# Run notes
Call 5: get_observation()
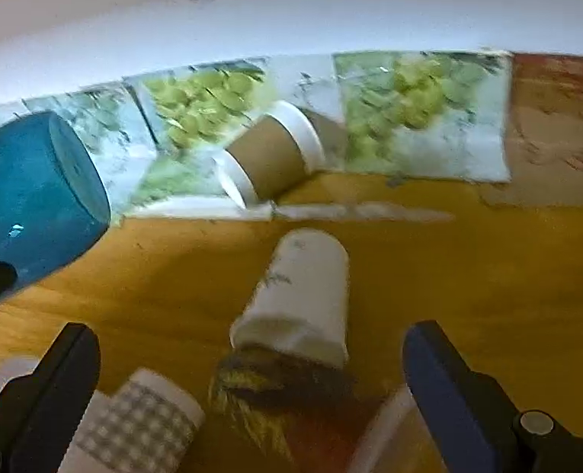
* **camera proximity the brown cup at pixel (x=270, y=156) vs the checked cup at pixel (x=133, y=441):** The checked cup
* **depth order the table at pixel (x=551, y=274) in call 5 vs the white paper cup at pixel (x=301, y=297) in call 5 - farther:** The table
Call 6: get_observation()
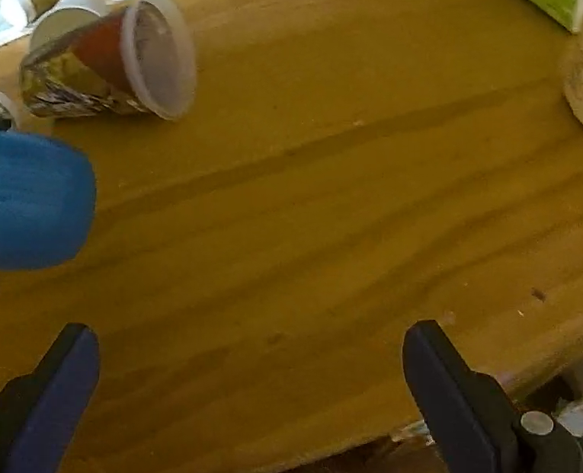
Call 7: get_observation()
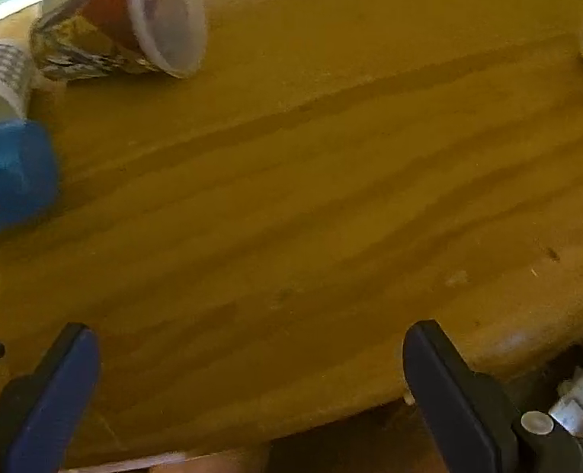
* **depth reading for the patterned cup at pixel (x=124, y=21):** 24.1 centimetres
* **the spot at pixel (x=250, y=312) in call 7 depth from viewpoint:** 21.4 centimetres
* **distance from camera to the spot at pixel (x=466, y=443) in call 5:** 8.1 centimetres
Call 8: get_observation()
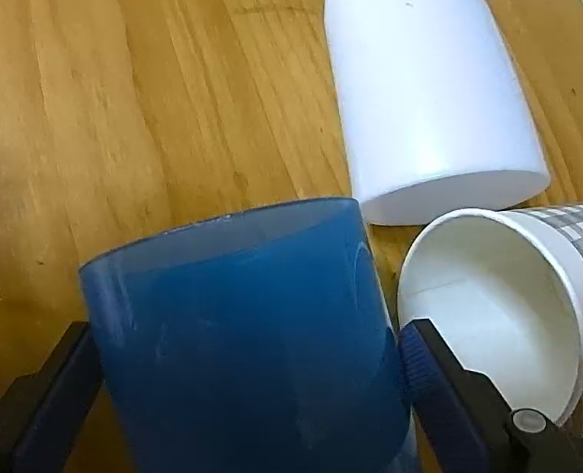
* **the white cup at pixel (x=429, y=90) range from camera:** 11.9 centimetres
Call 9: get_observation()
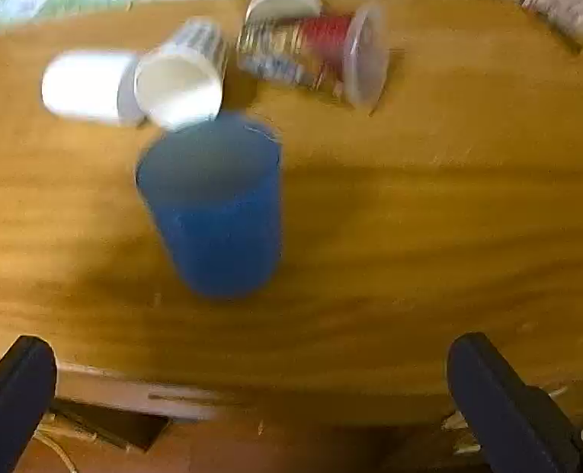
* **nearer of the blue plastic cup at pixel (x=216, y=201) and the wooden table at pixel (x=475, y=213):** The blue plastic cup
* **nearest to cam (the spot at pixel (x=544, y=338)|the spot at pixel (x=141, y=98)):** The spot at pixel (x=544, y=338)
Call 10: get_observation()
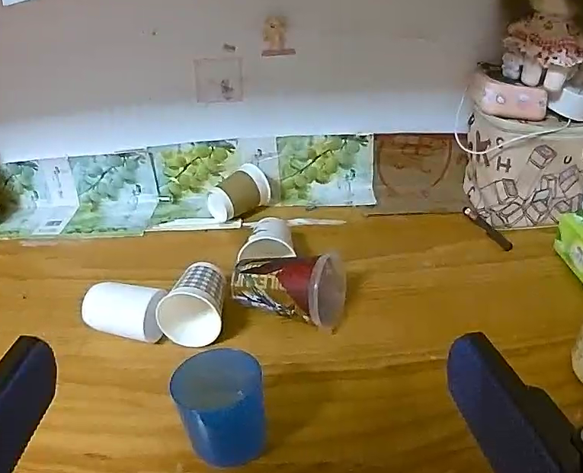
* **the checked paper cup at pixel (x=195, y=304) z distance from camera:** 48.1 centimetres
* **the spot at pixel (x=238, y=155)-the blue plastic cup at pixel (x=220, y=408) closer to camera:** The blue plastic cup at pixel (x=220, y=408)
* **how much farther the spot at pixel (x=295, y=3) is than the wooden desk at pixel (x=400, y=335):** 11.3 centimetres
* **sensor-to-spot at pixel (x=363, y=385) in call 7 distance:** 19.2 centimetres
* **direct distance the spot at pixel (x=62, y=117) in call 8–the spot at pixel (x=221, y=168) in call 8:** 5.7 centimetres
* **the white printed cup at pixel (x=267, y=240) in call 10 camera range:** 54.7 centimetres
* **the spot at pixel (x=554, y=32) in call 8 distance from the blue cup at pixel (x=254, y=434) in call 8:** 26.3 centimetres
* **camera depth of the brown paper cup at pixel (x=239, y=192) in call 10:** 68.9 centimetres
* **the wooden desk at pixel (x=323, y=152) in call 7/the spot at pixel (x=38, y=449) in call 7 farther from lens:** The wooden desk at pixel (x=323, y=152) in call 7
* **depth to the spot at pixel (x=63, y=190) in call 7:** 26.2 centimetres
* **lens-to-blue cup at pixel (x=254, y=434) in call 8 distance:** 8.2 centimetres
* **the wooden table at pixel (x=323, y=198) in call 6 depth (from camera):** 26.0 centimetres
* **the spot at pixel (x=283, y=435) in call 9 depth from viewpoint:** 90.6 centimetres
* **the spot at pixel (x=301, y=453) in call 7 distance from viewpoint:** 83.1 centimetres
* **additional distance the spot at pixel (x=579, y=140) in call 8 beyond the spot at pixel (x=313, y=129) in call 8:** 4.4 centimetres
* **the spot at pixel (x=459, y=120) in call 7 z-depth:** 25.6 centimetres
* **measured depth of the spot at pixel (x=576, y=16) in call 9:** 44.8 centimetres
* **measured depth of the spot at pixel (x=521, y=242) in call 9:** 30.4 centimetres
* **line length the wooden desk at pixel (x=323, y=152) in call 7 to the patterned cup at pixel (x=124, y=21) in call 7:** 13.9 centimetres
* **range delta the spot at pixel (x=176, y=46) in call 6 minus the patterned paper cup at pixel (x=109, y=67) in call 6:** 4.1 centimetres
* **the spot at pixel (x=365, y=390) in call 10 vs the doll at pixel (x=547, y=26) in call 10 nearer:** The spot at pixel (x=365, y=390) in call 10
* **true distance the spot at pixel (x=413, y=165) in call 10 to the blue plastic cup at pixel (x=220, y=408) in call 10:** 55.8 centimetres
